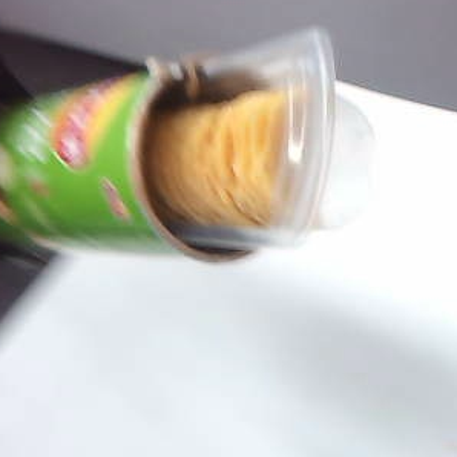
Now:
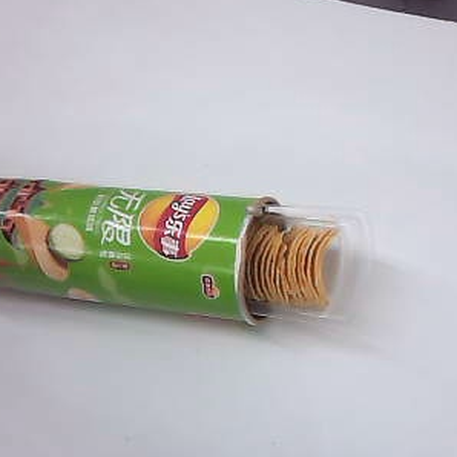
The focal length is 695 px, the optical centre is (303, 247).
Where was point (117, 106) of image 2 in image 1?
[308, 243]
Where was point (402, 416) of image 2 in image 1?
out of view
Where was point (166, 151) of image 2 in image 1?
[350, 290]
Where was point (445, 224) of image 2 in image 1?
out of view
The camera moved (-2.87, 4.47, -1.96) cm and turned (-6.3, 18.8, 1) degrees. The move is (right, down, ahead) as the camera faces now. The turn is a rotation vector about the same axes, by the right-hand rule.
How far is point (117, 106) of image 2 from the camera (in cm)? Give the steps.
Same point in image 1: (308, 243)
Lens distortion: small
With the camera's turn undone = (308, 243) rotated by (6.3, -18.8, -1) degrees = (70, 165)
Parallax in y = 165 - 106 = 59 px
Pixels from centre = 165 - 247 = -82 px
Depth = (focal length × move down - pixels from centre × move ahead) / parallax = (695 × 4.47 - (-82) × (-1.96)) / 59 = (3106.65 - 160.72) / 59 = 2945.93 / 59 = 49.9 cm
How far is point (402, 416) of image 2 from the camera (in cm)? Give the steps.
Same point in image 1: out of view, so can't triangulate
Estimated depth ≈ 35.9 cm
